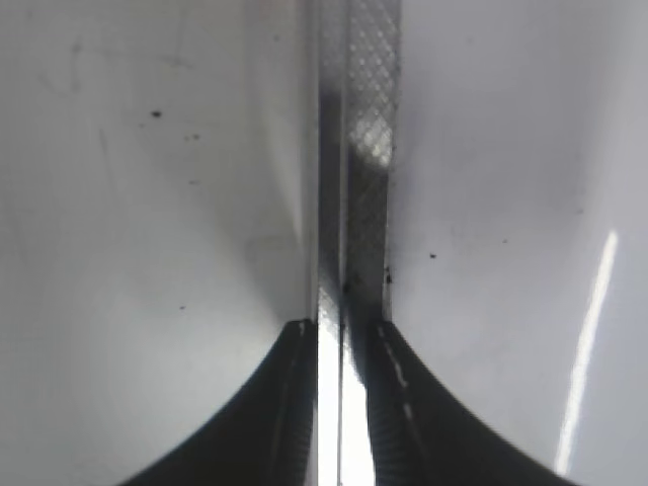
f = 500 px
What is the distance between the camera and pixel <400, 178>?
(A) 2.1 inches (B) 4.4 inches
B
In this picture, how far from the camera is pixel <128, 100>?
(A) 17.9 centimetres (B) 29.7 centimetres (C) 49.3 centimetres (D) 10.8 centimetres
D
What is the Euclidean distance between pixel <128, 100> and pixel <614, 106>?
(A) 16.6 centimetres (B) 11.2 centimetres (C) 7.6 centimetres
B
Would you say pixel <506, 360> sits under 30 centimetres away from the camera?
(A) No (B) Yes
B
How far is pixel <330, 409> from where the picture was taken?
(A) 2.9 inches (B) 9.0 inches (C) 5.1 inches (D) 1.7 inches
C
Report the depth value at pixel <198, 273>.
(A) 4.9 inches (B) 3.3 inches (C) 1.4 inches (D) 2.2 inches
A
